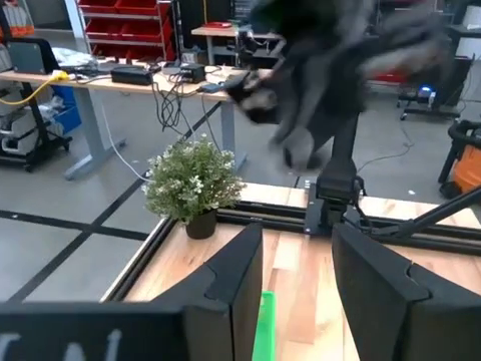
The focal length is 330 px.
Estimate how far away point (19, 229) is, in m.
2.04
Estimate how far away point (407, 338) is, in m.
0.06
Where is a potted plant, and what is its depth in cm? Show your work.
Pixel: (193, 186)
Opposite edges: (155, 158), (227, 206)
Size in the image = √((227 − 155)² + (206 − 158)²) = 87 px
Actual size ≈ 16.7 cm
Depth = focal length × actual size / size in the image = 330 × 16.7 / 87 = 63.3 cm
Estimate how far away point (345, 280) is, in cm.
9.2
